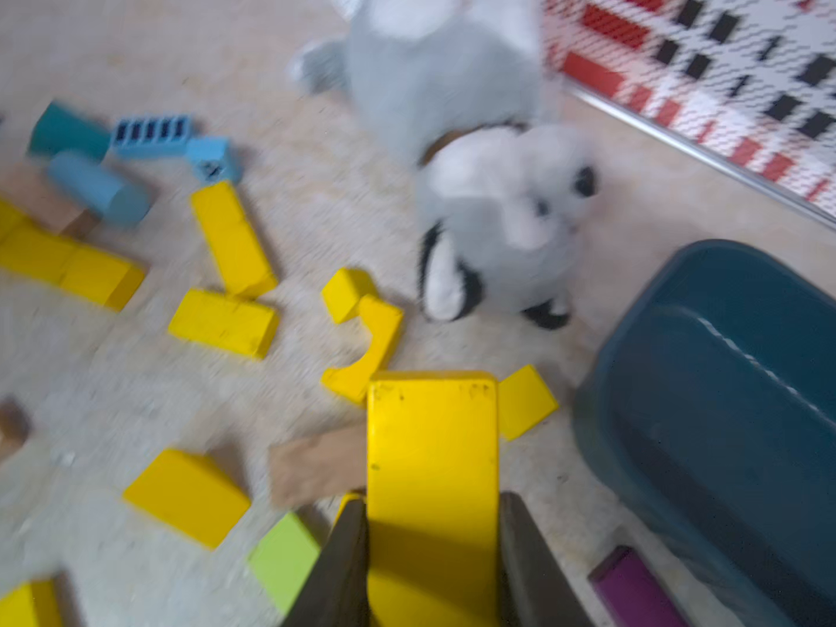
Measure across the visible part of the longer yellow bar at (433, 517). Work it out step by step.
True span ≈ 2.7 cm
Edges: (368, 517), (497, 517)
Span in the image = 497 − 368 = 129 px
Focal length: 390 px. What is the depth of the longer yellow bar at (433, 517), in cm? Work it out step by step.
Depth = focal length × true span / span in the image = 390 × 2.7 / 129 = 8.2 cm
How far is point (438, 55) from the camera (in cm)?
24.4
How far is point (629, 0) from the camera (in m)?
0.361
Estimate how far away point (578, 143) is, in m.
0.218
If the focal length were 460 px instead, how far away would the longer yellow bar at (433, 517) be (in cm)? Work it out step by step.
Depth = focal length × true span / span in the image = 460 × 2.7 / 129 = 9.6 cm
